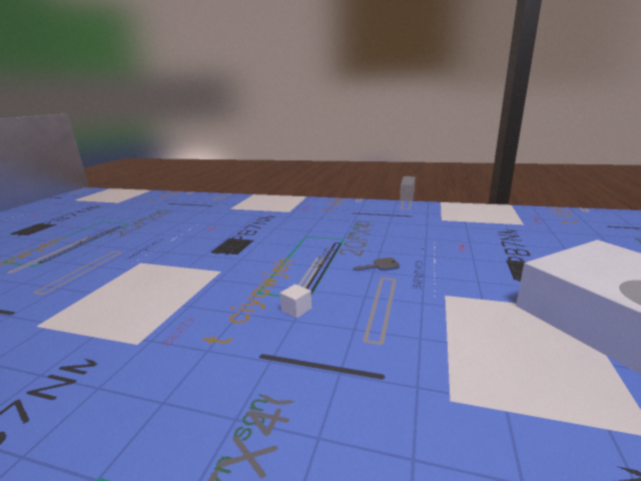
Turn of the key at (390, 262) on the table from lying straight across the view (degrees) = 14
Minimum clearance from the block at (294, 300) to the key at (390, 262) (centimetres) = 7.9
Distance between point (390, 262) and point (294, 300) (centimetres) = 13.3
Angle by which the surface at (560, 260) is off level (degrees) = 0
